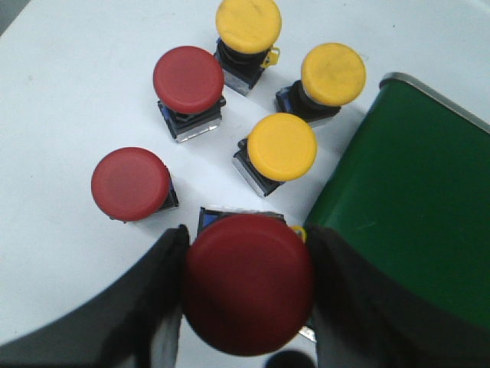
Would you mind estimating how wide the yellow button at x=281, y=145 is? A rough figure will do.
4 centimetres
